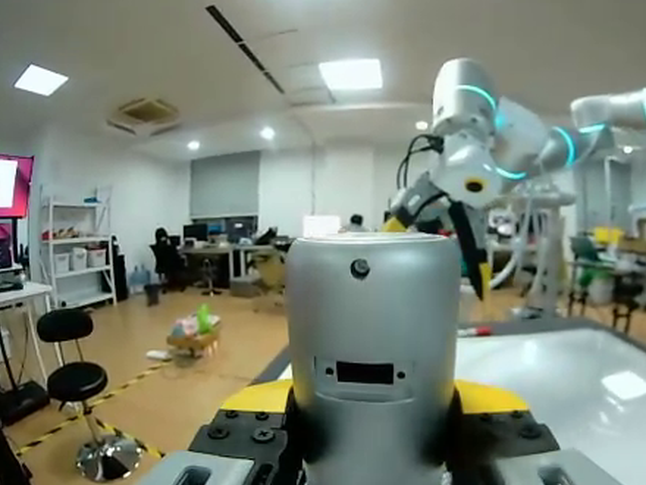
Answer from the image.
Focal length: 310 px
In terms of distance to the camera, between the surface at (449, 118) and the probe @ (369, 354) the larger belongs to the surface at (449, 118).
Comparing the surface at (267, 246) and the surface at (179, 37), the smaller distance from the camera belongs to the surface at (179, 37).
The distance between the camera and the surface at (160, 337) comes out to 2.72 m.
